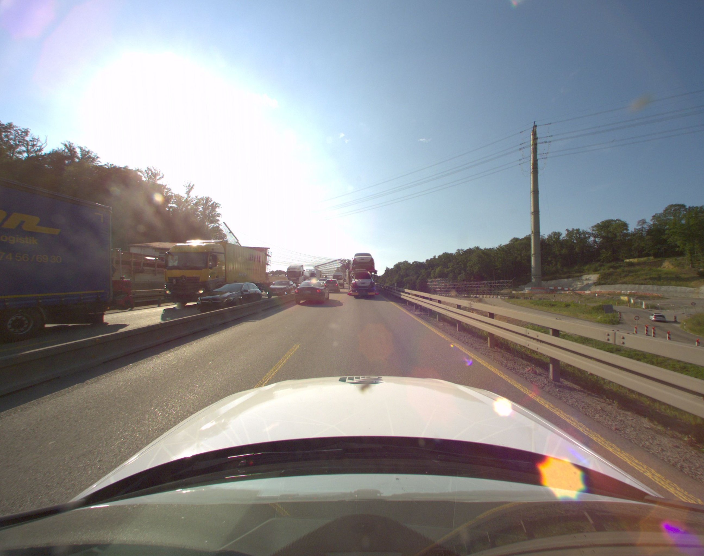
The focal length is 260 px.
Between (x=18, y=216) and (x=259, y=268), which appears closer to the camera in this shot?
(x=18, y=216)

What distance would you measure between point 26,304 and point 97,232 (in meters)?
2.86

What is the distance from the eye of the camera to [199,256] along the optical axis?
16674 mm

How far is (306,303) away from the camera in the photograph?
16.9 metres

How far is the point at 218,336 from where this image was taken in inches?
284

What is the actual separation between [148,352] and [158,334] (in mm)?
662

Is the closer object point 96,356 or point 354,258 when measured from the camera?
point 96,356

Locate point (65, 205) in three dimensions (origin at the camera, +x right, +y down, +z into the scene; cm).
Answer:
(-863, -209, 780)

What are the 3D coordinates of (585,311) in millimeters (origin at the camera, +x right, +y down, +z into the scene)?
(59824, 9140, 69008)

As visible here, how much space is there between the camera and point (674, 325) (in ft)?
147

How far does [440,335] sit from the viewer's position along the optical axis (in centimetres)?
704

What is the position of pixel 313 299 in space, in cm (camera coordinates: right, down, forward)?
(-267, 141, 1615)

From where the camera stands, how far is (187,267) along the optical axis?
47.9 ft

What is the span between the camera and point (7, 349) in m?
5.96

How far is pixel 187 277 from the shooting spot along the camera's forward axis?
14569 mm

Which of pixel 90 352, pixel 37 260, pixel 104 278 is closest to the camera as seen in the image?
pixel 90 352

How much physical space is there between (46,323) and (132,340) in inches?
168

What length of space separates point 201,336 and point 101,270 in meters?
4.95

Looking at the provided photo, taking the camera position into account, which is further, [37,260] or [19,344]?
[37,260]

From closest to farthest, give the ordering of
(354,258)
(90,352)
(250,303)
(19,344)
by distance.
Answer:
1. (90,352)
2. (19,344)
3. (250,303)
4. (354,258)

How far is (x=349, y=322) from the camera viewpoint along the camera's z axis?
9.40 meters

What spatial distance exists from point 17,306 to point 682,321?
7667 centimetres

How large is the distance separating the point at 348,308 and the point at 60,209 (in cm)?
1096
